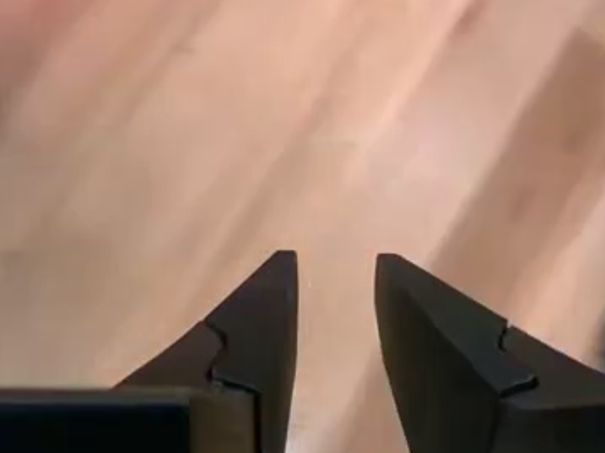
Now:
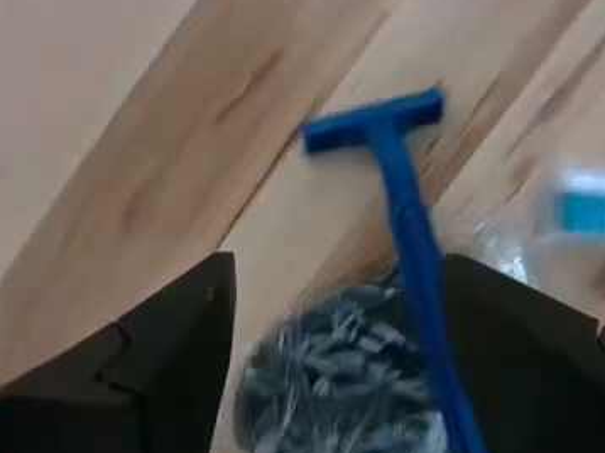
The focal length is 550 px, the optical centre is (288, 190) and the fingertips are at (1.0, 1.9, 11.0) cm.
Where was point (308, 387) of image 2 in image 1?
out of view
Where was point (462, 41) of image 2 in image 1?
out of view
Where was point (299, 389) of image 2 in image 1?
out of view
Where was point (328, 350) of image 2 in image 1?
out of view
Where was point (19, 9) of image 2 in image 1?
[443, 84]
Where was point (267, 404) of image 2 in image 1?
out of view
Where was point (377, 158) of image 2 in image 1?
out of view
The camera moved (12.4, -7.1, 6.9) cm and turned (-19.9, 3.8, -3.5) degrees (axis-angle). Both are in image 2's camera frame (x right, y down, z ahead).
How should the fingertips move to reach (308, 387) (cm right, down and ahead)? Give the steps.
Match in image 1: out of view, so can't triangulate
Depth by eye ~ 15.3 cm
Right of the camera = (x - centre x) * depth / focal length = (308 - 288) * 15.3 / 550 = 0.6 cm
Down from the camera = (y - centre y) * depth / focal length = (387 - 190) * 15.3 / 550 = 5.5 cm
From the fingertips = (right, down, depth) - fingertips = (0.6, 5.5, 15.3) - (1.0, 1.9, 11.0) = (-0.4, 3.6, 4.3) cm
Would closing now pinch that exact spot? no
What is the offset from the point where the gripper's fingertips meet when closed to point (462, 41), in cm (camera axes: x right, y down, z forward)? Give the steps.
Match in image 1: out of view, so can't triangulate
Depth by eye ~ 15.4 cm
Right of the camera = (x - centre x) * depth / focal length = (462 - 288) * 15.4 / 550 = 4.9 cm
Down from the camera = (y - centre y) * depth / focal length = (41 - 190) * 15.4 / 550 = -4.2 cm
From the fingertips = (right, down, depth) - fingertips = (4.9, -4.2, 15.4) - (1.0, 1.9, 11.0) = (3.9, -6.1, 4.4) cm
Would closing now pinch that exact spot? no
